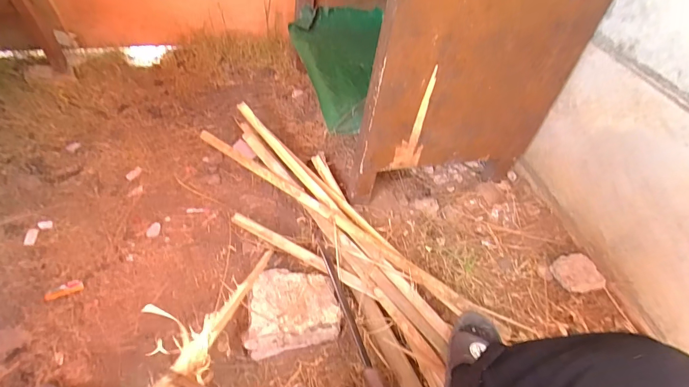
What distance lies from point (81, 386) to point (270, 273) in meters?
0.423

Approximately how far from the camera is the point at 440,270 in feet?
3.132

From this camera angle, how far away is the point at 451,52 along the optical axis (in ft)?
2.704

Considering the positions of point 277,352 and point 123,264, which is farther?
point 123,264

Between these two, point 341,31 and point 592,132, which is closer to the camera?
point 592,132

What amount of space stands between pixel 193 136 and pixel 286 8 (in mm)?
775

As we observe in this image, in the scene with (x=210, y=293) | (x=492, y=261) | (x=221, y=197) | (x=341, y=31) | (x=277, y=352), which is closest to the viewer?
(x=277, y=352)

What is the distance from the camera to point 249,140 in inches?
42.71

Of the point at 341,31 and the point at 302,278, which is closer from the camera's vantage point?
the point at 302,278

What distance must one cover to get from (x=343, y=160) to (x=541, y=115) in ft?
1.995

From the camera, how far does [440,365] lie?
2.561ft

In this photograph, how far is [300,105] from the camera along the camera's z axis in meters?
1.447

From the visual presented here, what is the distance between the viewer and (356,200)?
1072mm

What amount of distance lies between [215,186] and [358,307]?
1.889 feet

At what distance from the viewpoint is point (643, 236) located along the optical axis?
89.7cm

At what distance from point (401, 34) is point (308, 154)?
59.5cm

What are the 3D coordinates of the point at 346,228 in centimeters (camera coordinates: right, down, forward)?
(0.4, 8.5, 93.3)

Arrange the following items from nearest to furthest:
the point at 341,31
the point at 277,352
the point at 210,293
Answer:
the point at 277,352 < the point at 210,293 < the point at 341,31

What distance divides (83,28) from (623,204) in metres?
1.904

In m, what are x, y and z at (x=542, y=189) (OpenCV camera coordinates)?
(0.616, -0.012, 1.200)

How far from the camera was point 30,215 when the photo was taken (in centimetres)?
103.4

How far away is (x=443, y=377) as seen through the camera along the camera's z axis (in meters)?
0.771

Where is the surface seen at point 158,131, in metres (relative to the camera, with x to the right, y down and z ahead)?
(-0.623, -0.208, 1.297)
